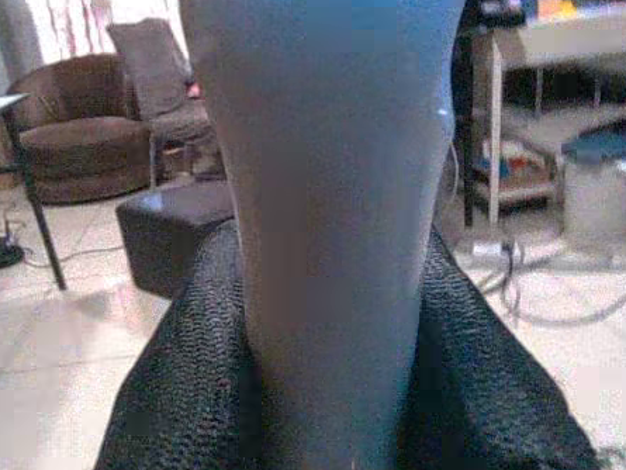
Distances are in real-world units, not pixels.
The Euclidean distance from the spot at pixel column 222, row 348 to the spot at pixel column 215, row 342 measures 0.1cm.
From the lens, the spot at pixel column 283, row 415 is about 6.3cm away.
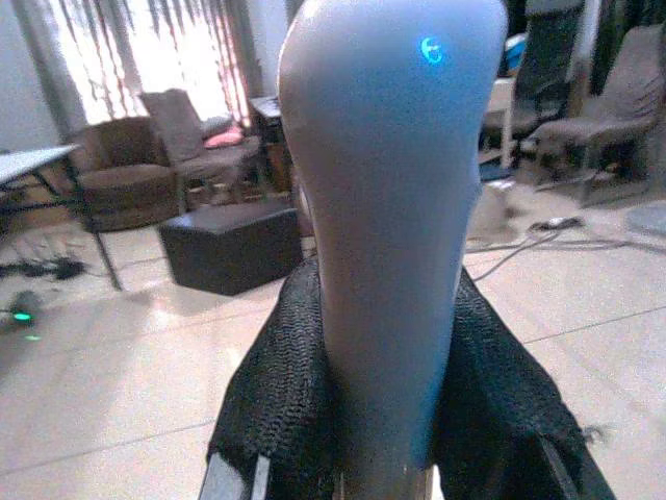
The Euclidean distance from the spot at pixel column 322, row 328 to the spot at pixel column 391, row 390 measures 1.4cm.
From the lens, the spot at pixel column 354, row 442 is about 6.5cm away.
